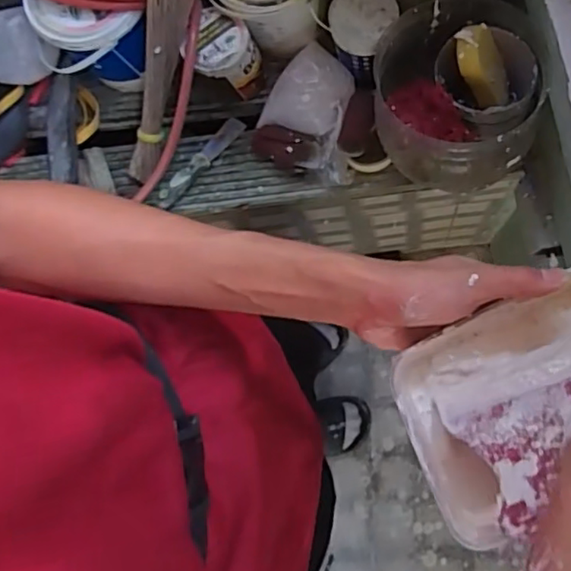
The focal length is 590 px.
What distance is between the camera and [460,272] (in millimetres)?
344

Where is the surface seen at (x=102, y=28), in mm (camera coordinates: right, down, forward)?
(-261, -373, 839)

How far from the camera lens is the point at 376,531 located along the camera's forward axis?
1378mm

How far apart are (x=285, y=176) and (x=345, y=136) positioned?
13.7 cm

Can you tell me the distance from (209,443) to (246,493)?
0.04 m

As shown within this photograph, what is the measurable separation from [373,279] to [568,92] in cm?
47.2

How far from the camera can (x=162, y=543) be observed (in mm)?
349

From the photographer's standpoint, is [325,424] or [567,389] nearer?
[567,389]

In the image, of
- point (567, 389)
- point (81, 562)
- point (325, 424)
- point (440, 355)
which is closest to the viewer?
point (81, 562)

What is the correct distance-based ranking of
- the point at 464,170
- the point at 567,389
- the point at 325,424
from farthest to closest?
the point at 325,424, the point at 464,170, the point at 567,389

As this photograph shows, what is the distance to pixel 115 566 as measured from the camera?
30.5 cm

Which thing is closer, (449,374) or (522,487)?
(522,487)

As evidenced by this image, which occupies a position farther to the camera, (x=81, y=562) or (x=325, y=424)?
(x=325, y=424)

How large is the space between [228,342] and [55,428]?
18.4cm

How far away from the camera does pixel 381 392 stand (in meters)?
1.38

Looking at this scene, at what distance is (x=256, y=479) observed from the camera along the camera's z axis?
428 millimetres

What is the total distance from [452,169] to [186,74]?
427mm

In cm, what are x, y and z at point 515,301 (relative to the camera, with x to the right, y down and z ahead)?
(14.2, 0.8, 35.4)

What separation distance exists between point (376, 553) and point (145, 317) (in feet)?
3.65

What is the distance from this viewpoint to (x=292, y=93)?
885 mm

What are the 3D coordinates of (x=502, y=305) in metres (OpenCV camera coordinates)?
(0.134, 0.011, 0.357)

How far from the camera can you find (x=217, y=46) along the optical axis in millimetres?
852

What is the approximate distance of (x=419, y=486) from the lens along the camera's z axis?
53.11 inches
